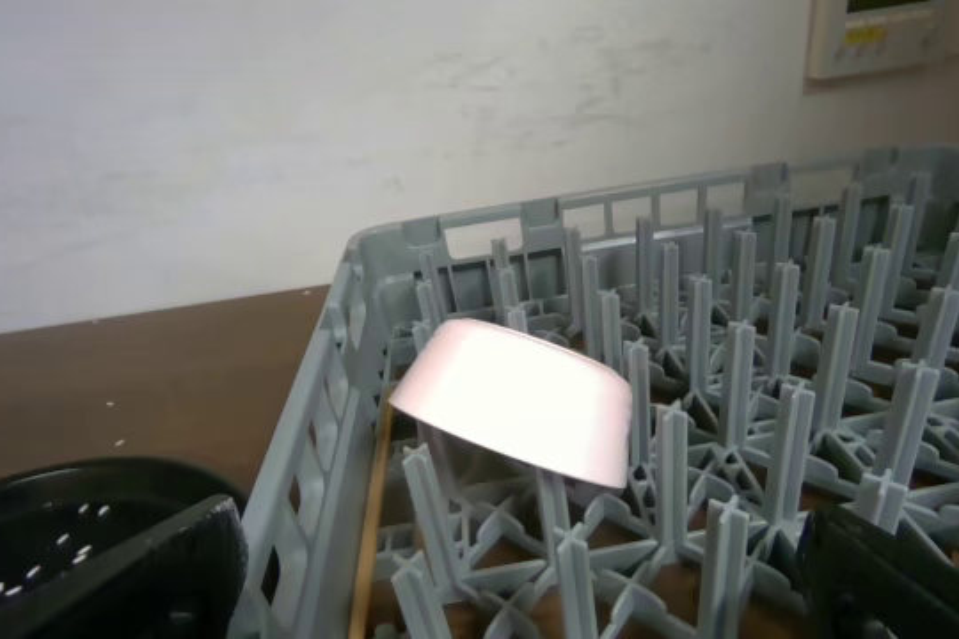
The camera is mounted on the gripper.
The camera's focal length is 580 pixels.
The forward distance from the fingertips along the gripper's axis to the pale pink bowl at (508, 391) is 13.0 cm.
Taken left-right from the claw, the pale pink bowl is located 0.3 cm to the left.
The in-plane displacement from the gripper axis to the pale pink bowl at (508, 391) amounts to 0.3 cm to the left and 5.4 cm down.
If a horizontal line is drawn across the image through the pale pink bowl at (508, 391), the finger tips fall below it.
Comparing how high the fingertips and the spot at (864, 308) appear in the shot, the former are lower.
